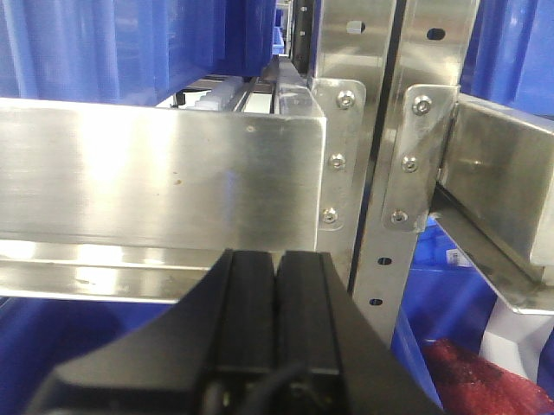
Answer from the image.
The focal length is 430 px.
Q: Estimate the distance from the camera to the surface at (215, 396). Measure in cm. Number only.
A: 6.8
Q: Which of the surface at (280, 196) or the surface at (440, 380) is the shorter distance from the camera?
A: surface at (280, 196)
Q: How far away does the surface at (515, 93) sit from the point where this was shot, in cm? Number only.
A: 47.3
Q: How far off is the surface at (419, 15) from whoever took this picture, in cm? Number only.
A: 28.9
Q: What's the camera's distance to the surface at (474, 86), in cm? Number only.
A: 49.9
